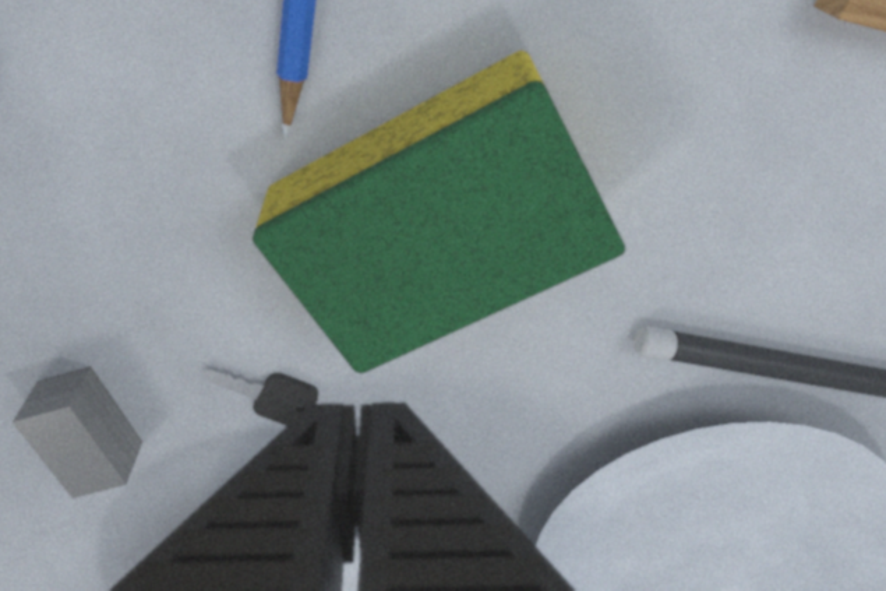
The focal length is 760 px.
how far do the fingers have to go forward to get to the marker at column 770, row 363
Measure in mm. About 141 millimetres along the axis.
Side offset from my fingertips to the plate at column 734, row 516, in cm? Maybe 15.4 centimetres to the right.
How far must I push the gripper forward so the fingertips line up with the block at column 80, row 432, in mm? The block at column 80, row 432 is 124 millimetres ahead.
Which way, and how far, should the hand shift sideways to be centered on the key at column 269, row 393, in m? 0.048 metres to the left, approximately.
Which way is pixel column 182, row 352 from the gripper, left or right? left
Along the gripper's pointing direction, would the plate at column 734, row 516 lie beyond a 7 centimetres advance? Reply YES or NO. YES.
